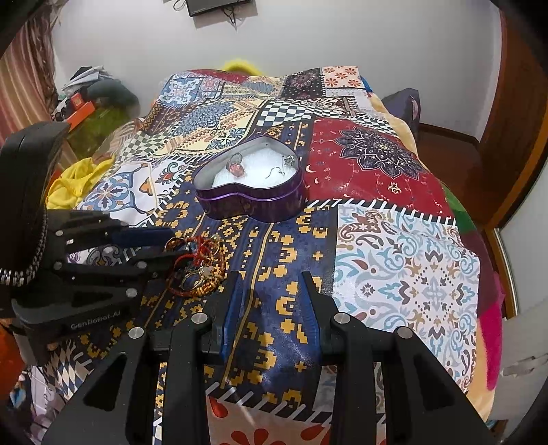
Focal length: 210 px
Between the purple heart-shaped tin located at 250,202 and the bedspread located at 394,246, what's the distance in centimeters?
Answer: Around 11.2 centimeters
Please tell me the depth of the purple heart-shaped tin located at 250,202 as seen from the camera. Answer in centimeters.
Answer: Around 16.7 centimeters
Which one is farther, camera-wise: the bedspread located at 394,246 or the spot at 372,197?
Answer: The spot at 372,197
What is the true 3D distance from the spot at 304,313 to the spot at 253,51 in centimeters?
Answer: Around 149.8 centimeters
